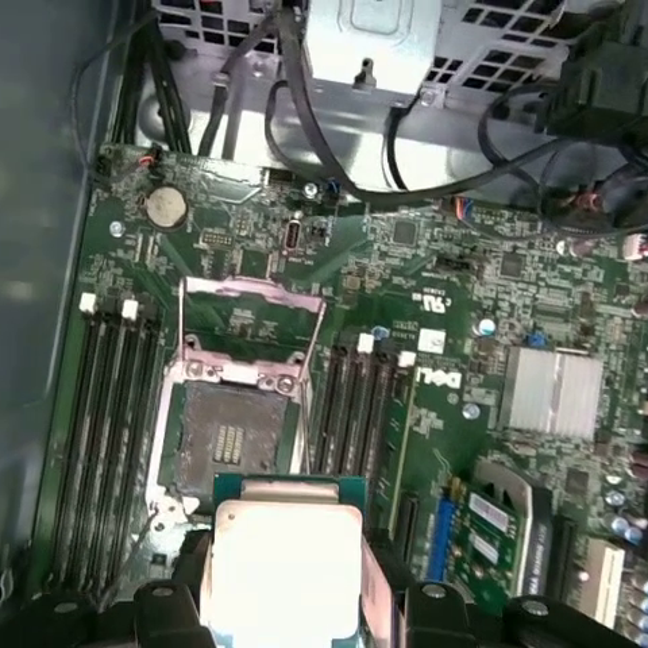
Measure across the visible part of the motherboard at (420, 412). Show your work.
True size ≈ 30.3 cm
Endpoints: (61, 365), (639, 441)
Size in pixels = √((639 - 61)² + (441 - 365)²) = 583 px
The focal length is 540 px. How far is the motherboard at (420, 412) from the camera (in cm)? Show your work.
Distance = focal length · true size / size in pixels = 540 · 30.3 / 583 = 28.1 cm
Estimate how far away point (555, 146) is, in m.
0.259
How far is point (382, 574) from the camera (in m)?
0.122
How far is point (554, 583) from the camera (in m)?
0.267
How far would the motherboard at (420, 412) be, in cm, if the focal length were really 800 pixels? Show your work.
Distance = focal length · true size / size in pixels = 800 · 30.3 / 583 = 41.6 cm
